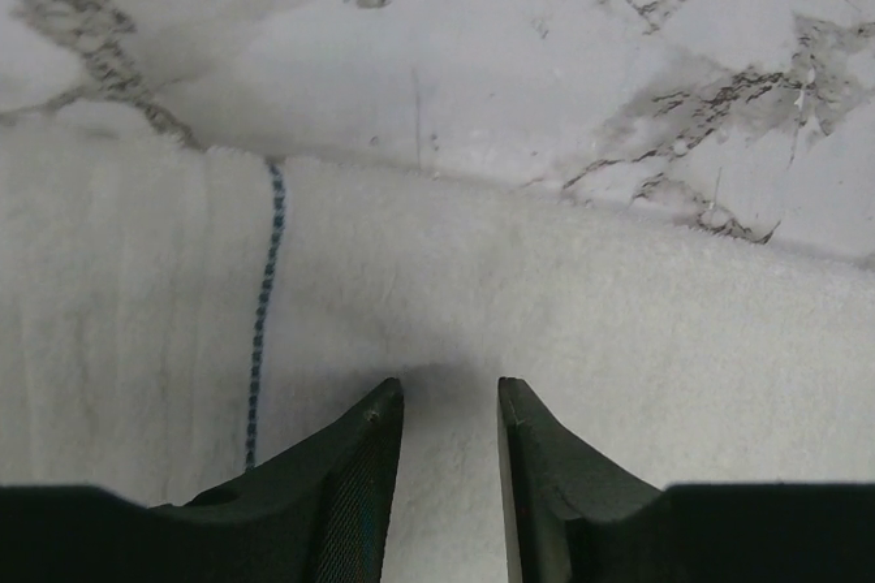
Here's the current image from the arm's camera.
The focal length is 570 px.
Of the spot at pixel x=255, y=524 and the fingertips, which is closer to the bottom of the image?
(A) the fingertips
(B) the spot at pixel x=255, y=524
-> B
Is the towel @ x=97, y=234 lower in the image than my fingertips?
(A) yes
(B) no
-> B
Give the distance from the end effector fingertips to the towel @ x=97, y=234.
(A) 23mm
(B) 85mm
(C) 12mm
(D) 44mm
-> B
